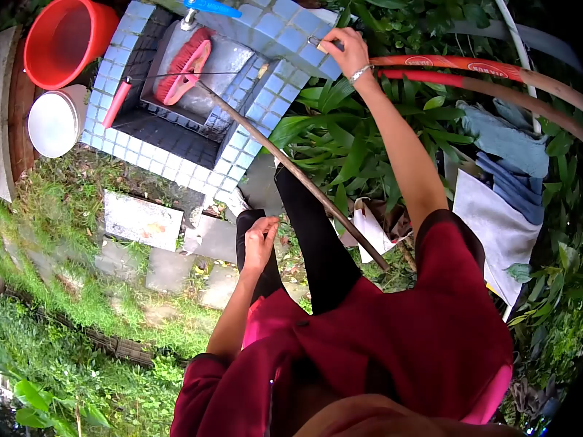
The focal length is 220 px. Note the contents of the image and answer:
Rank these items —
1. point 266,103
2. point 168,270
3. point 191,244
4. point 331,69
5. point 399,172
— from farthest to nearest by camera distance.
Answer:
point 168,270
point 191,244
point 266,103
point 331,69
point 399,172

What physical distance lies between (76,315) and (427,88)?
3.270 m

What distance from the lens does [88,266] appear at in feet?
3.743

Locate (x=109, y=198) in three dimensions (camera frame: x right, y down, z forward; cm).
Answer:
(-100.5, -11.4, 93.3)

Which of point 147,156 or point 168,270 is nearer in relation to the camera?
point 147,156

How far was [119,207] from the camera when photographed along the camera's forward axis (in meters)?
0.977

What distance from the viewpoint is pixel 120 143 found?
531mm

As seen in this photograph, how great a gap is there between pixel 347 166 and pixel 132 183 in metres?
1.069

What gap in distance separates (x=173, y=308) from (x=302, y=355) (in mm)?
1936

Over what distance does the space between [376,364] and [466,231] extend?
0.193 metres

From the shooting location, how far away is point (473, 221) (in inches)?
17.35

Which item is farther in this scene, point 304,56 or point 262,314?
point 262,314

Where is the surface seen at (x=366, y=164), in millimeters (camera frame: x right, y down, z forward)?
(237, -167, 658)

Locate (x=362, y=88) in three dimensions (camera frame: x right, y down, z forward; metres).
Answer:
(0.121, -0.211, 0.307)

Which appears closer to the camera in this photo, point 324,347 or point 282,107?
point 324,347

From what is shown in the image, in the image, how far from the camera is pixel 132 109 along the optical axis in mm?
642

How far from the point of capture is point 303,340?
23.8cm

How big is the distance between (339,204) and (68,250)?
1847mm

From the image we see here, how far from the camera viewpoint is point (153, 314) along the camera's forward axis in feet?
5.894

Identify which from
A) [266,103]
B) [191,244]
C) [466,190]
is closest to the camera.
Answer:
[466,190]

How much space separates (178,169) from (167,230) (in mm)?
651

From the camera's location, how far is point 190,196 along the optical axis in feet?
3.452

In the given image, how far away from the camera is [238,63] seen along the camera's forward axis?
65.6cm
